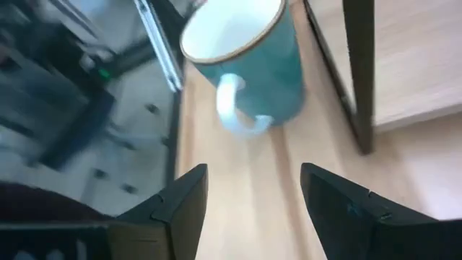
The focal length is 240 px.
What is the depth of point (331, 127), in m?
0.23
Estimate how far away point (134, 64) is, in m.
0.47
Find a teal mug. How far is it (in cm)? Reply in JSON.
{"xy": [240, 46], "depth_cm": 16.5}
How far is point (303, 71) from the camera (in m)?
0.28
